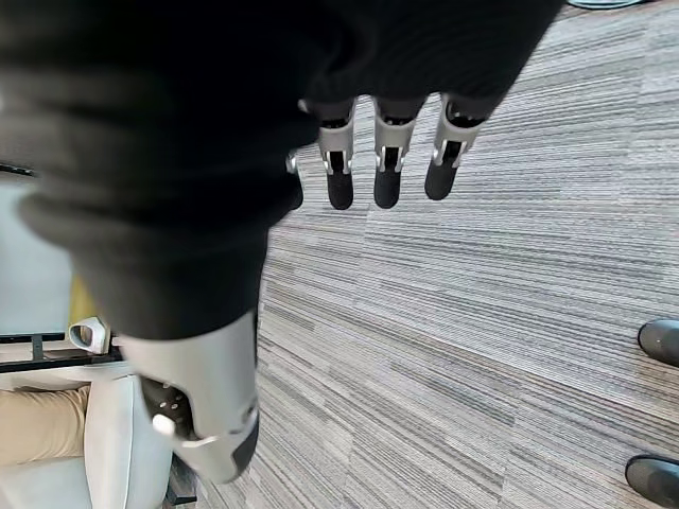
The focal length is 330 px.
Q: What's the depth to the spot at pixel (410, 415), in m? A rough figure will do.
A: about 0.74 meters
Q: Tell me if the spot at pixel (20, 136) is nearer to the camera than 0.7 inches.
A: no
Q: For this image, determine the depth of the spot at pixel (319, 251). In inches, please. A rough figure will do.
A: about 39 inches
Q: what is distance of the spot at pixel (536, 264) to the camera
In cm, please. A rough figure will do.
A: about 59 centimeters
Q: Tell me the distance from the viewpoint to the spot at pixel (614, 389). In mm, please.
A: about 493 millimeters
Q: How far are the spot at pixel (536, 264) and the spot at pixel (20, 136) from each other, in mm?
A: about 682 millimeters
